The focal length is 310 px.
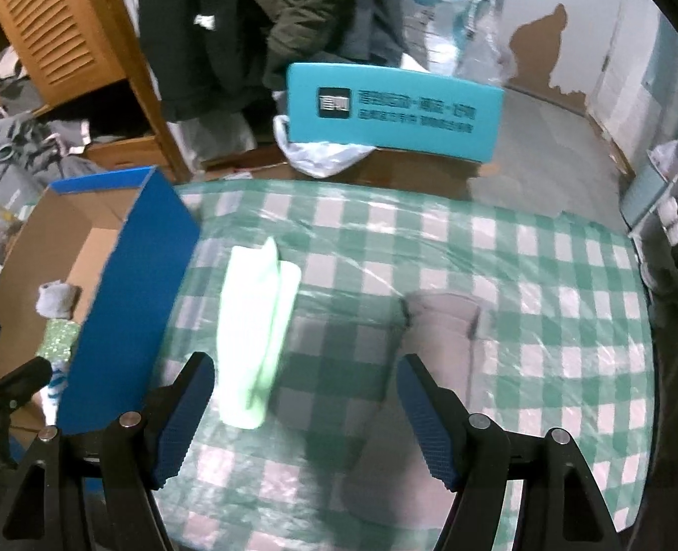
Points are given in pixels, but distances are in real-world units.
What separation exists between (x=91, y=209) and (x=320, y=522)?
0.450 meters

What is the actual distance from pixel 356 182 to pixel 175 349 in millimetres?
418

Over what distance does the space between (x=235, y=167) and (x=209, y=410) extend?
686 mm

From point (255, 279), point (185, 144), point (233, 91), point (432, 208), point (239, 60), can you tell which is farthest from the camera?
point (185, 144)

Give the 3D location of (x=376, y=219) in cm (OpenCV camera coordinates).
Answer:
(4.1, -6.2, 33.3)

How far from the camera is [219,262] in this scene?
0.300 metres

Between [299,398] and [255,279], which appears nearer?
[299,398]

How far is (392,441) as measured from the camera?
0.213 m

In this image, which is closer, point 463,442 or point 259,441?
point 463,442

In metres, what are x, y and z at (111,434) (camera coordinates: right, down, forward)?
(-0.058, 0.042, 0.056)

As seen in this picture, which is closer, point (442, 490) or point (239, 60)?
point (442, 490)

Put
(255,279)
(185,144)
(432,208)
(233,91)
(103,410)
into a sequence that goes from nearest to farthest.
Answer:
1. (103,410)
2. (255,279)
3. (432,208)
4. (233,91)
5. (185,144)

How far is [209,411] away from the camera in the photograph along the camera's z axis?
23.9 centimetres

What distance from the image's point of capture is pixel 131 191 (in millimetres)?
264

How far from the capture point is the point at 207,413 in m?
0.237

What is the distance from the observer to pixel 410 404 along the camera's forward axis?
0.099m

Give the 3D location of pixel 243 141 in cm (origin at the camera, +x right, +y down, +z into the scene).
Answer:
(-25.9, -37.6, 76.8)

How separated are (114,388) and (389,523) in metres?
0.257

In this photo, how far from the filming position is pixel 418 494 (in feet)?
0.635

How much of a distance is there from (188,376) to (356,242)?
25.5cm

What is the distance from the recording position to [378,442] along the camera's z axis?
0.216 metres

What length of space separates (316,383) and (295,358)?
0.098 ft

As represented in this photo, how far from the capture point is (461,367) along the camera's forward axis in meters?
0.232
